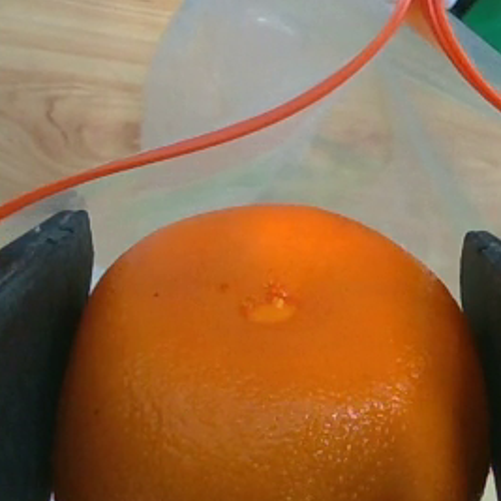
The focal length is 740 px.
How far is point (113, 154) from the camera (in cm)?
37.1
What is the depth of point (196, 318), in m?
0.106
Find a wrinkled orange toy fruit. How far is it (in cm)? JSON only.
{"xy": [274, 432], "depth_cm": 9.3}
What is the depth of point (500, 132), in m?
0.520
